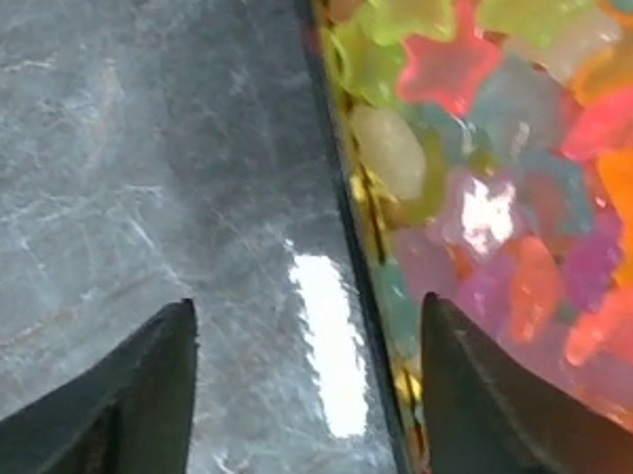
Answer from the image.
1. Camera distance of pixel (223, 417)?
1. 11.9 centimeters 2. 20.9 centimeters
2
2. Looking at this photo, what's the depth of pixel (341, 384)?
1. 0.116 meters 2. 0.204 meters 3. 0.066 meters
2
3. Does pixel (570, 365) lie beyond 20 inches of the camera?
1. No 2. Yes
1
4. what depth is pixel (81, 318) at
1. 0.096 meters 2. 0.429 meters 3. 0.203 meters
3
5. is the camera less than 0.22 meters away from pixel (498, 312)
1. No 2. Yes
2
